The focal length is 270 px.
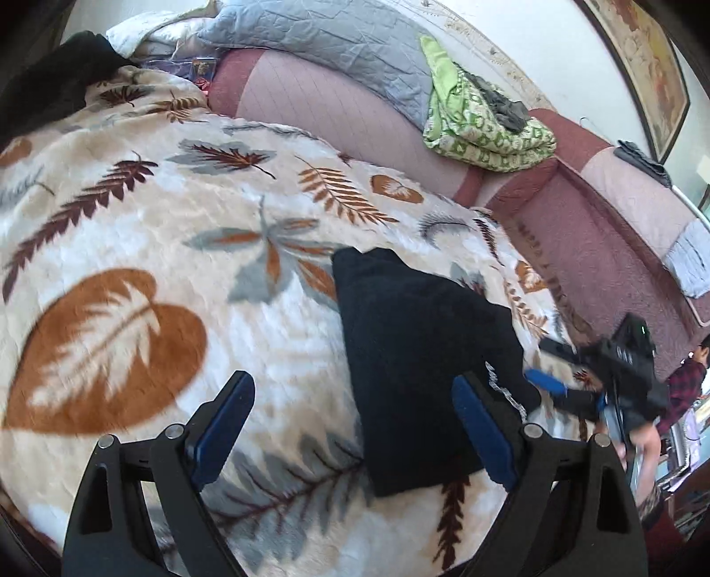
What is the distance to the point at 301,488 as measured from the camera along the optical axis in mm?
122

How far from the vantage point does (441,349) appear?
18.4 centimetres

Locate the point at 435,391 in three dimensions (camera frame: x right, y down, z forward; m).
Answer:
(0.053, 0.061, 0.163)

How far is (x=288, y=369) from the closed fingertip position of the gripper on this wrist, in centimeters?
5.9

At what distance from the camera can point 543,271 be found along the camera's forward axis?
0.656 m

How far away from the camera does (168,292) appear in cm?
15.8

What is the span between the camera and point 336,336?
0.208 meters

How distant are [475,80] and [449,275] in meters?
0.654

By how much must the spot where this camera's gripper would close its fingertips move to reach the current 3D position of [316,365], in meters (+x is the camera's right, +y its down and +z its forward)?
(-0.025, 0.012, 0.052)

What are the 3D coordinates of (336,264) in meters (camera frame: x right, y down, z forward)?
(-0.016, -0.030, 0.253)

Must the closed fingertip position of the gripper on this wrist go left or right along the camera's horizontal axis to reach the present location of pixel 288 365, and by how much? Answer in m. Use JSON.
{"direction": "left", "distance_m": 0.043}

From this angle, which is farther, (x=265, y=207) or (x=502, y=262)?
(x=502, y=262)

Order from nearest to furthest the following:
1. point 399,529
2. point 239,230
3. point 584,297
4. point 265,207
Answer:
point 399,529, point 239,230, point 265,207, point 584,297

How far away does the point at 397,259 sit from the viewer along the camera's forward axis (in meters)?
0.283

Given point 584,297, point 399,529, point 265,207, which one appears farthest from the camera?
point 584,297

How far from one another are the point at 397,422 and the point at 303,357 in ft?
0.250

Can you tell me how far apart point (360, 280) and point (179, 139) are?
34.9cm

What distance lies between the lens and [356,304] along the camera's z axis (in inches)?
8.20

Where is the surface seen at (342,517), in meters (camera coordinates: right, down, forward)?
(-0.006, 0.126, 0.118)

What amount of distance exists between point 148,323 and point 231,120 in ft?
1.575

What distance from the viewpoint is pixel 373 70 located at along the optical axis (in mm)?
459

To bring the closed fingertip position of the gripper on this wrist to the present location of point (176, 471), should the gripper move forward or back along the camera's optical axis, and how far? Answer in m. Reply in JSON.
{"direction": "back", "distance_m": 0.082}

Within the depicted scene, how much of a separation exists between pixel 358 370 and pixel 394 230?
255 mm

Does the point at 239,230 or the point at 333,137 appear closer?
the point at 239,230

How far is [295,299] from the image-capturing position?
0.703ft

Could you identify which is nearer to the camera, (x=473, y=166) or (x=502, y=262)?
(x=502, y=262)

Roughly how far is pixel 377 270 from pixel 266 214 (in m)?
0.133
